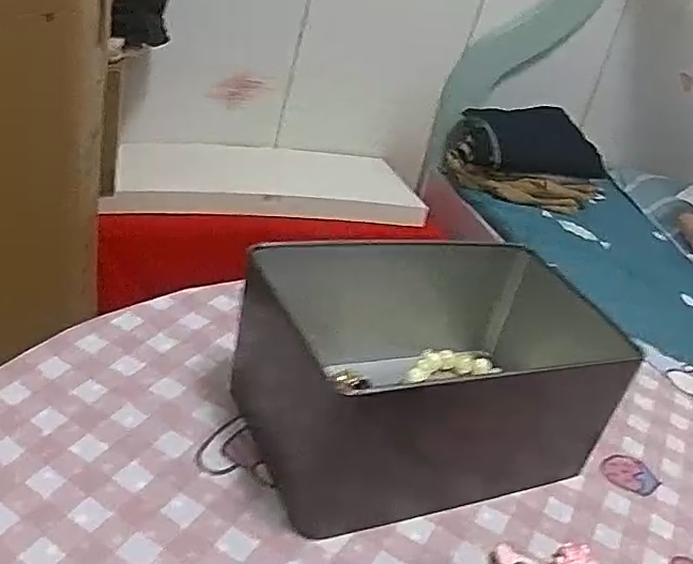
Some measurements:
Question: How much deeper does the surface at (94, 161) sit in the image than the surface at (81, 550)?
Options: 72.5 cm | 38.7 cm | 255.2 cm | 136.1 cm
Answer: 72.5 cm

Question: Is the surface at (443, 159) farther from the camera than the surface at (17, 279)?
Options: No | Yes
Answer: Yes

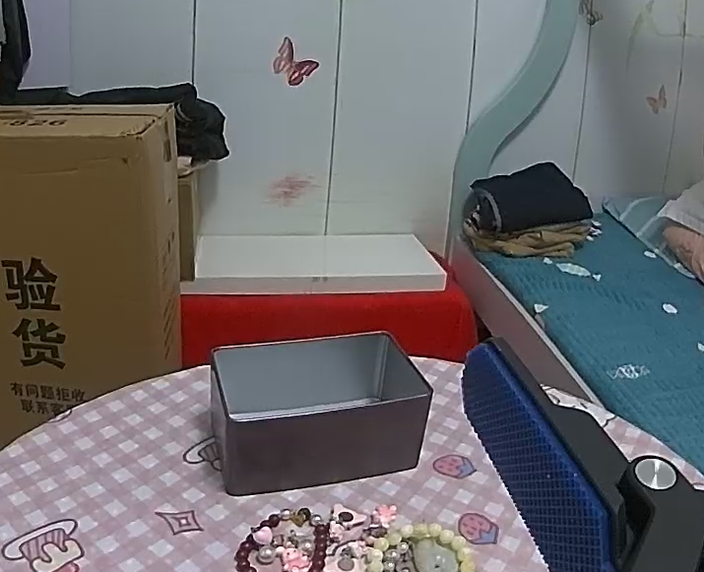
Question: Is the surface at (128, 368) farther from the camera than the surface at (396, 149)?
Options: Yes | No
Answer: No

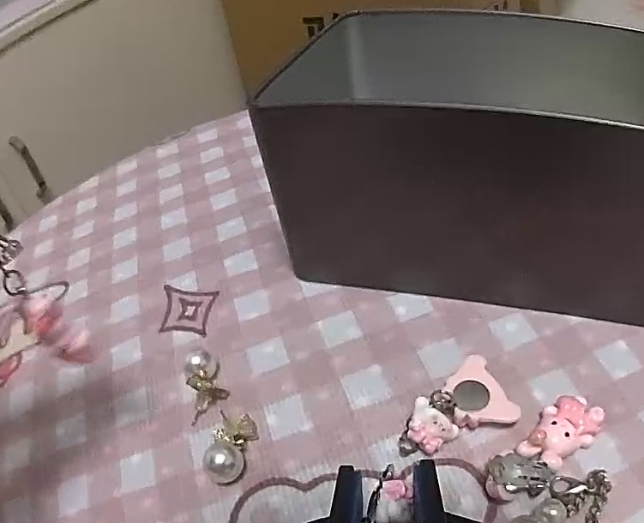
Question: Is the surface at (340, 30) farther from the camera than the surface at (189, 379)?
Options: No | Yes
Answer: Yes

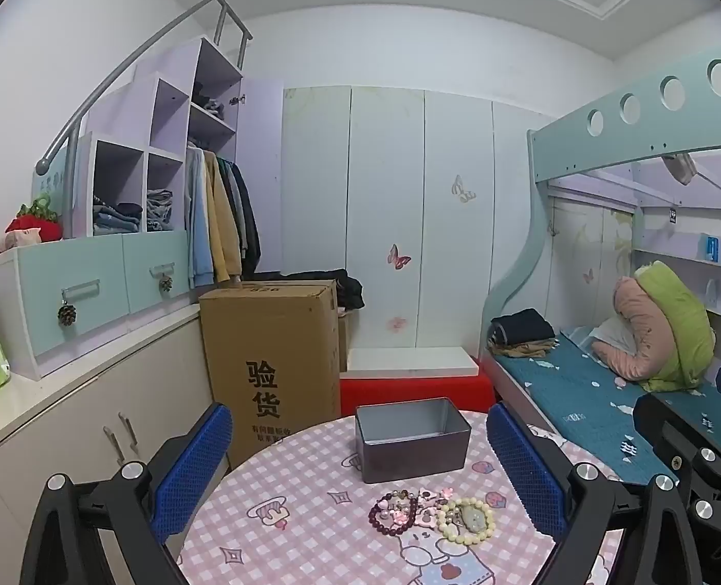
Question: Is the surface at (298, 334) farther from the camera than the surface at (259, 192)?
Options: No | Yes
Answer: No

